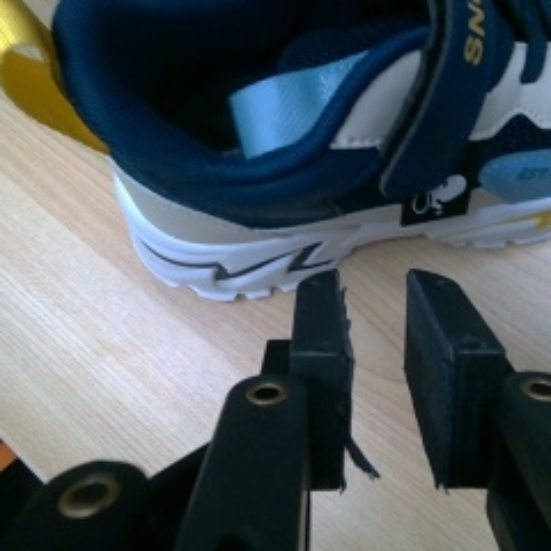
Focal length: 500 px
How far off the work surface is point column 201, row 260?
3.2 centimeters.
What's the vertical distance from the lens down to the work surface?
18.9 centimeters.
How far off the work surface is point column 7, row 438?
0.0 centimeters.
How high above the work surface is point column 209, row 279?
2.1 centimeters.
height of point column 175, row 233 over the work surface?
4.4 centimeters.
